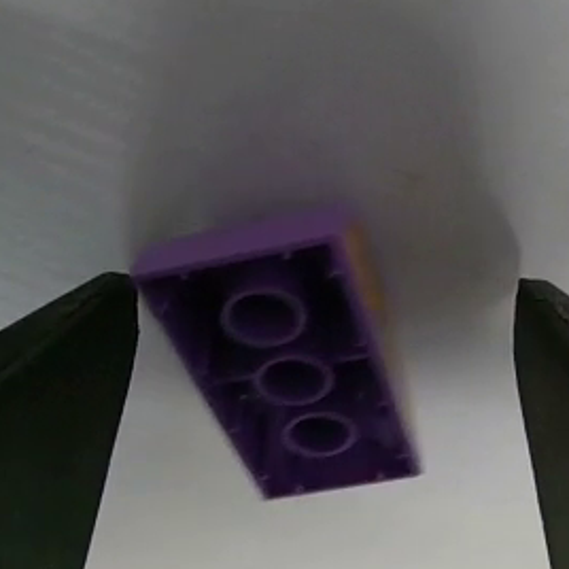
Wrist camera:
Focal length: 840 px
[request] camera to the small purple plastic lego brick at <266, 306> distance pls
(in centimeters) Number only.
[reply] 13.9
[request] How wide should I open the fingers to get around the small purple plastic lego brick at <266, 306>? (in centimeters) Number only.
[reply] 3.3
